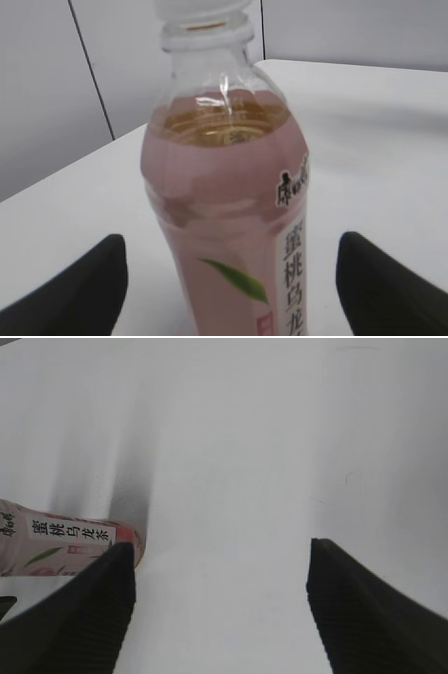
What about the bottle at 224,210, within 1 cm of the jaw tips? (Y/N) N
